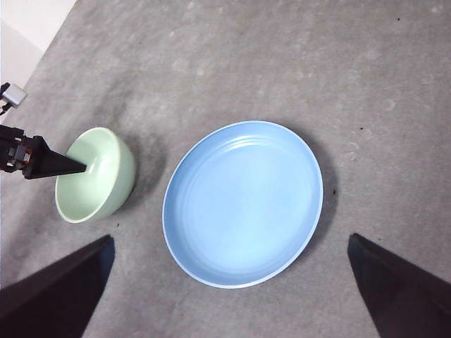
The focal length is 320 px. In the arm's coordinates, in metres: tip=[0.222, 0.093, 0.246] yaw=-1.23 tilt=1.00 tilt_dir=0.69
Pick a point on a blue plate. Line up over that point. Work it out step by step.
Blue plate: at (243, 204)
Spot straight below the gripper: (344, 313)
Gap right in the image ≈ -0.092 m
Gap up in the image ≈ 0.120 m
Image right, in the arm's axes = (cos(yaw), sin(yaw)) = (cos(-1.23), sin(-1.23)) = (0.334, -0.942)
Image up, in the arm's axes = (-sin(yaw), cos(yaw)) = (0.942, 0.334)
Move = gap right × image right + gap up × image up = -0.092 × (0.334, -0.942) + 0.120 × (0.942, 0.334) = (0.082, 0.127) m
New position = tip + move = (0.222, 0.093) + (0.082, 0.127) = (0.304, 0.220) m
Distance to move = √(0.082² + 0.127²) = 0.151 m
Lined up to begin with (within 0.02 m)? 0.151 ≥ 0.02, so no
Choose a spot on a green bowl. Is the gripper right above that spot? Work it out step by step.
Green bowl: at (95, 177)
Spot straight below the gripper: (344, 313)
Gap right in the image ≈ -0.338 m
Gap up in the image ≈ 0.206 m
Image right, in the arm's axes = (cos(yaw), sin(yaw)) = (cos(-1.23), sin(-1.23)) = (0.334, -0.942)
Image up, in the arm's axes = (-sin(yaw), cos(yaw)) = (0.942, 0.334)
Move = gap right × image right + gap up × image up = -0.338 × (0.334, -0.942) + 0.206 × (0.942, 0.334) = (0.081, 0.387) m
New position = tip + move = (0.222, 0.093) + (0.081, 0.387) = (0.303, 0.480) m
Distance to move = √(0.081² + 0.387²) = 0.395 m
Lined up (within 0.02 m)? 0.395 ≥ 0.02, so no
